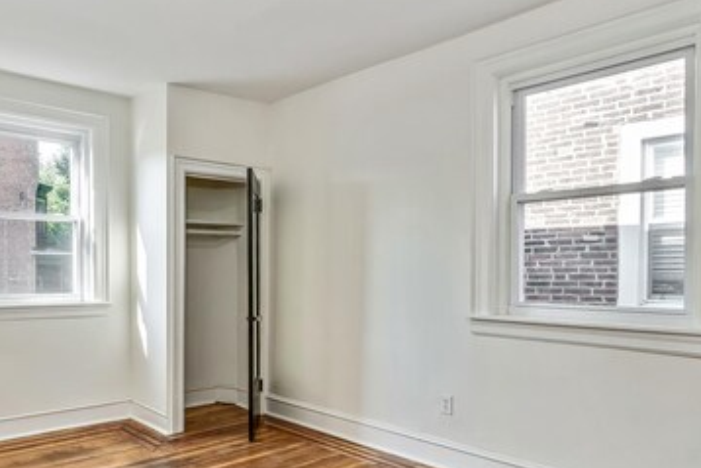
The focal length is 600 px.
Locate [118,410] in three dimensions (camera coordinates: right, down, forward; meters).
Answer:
(-1.89, 1.43, 4.61)

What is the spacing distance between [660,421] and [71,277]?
12.9 feet

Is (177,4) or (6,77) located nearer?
(177,4)

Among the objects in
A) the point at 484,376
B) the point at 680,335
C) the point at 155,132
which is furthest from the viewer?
the point at 155,132

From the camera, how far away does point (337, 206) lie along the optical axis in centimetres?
458

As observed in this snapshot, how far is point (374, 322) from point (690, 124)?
212 cm

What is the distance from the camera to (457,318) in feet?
12.5

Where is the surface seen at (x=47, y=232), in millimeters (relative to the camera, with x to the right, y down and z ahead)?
(-2326, -18, 4337)

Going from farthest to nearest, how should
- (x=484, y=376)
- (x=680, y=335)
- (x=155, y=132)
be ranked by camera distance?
1. (x=155, y=132)
2. (x=484, y=376)
3. (x=680, y=335)

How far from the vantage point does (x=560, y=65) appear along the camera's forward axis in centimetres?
348

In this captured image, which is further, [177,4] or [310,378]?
[310,378]

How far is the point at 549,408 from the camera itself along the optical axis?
3436mm

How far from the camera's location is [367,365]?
169 inches

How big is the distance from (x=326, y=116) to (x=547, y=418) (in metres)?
2.59

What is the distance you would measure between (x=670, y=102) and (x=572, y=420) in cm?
164

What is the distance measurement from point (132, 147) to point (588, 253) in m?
3.38

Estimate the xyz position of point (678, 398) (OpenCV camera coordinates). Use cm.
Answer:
(147, 76, 303)

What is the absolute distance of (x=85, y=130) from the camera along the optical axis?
450 cm

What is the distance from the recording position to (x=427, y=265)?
3.99 m

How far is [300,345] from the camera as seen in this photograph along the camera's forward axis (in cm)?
481

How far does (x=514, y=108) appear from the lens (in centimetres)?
375

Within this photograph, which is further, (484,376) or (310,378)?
(310,378)

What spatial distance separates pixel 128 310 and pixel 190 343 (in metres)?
0.79
